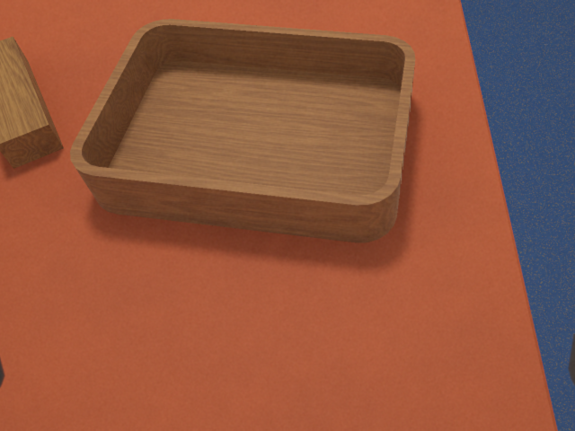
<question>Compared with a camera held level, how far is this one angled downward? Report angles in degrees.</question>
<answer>55</answer>
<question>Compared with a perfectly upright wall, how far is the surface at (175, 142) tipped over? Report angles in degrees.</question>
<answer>90</answer>
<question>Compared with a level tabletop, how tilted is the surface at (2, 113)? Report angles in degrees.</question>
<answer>0</answer>
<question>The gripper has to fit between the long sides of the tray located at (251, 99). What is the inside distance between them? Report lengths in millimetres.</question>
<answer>122</answer>
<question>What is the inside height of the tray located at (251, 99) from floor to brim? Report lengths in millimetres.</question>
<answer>30</answer>
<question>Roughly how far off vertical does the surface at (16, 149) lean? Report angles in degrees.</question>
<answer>0</answer>
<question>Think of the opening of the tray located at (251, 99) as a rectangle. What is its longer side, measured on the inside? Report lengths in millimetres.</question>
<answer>172</answer>
